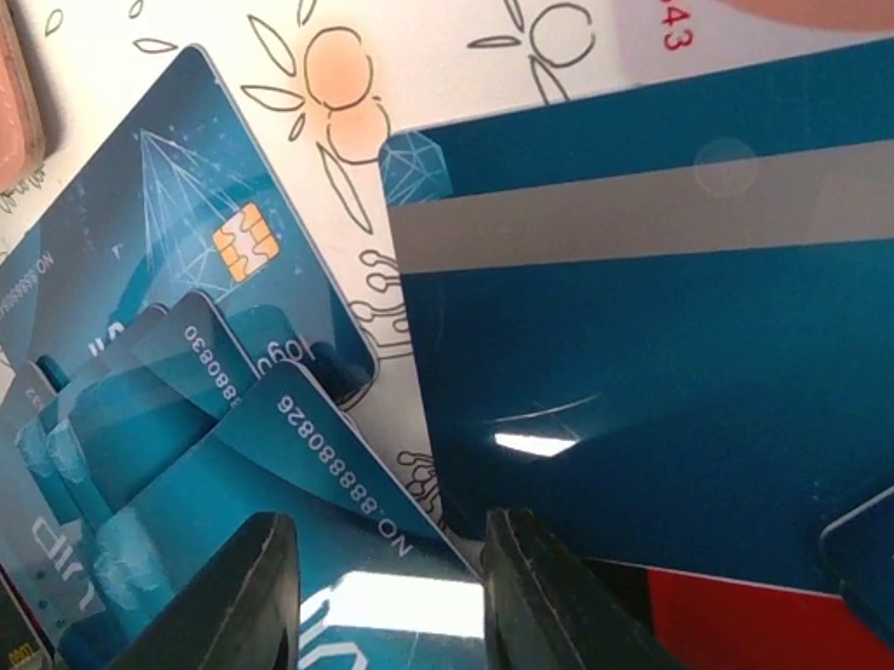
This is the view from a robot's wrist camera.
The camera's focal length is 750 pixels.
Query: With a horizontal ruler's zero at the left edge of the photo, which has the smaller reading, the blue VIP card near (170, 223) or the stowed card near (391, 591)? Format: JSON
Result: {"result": "the blue VIP card"}
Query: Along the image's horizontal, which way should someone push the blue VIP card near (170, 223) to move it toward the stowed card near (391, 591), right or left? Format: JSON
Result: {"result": "right"}
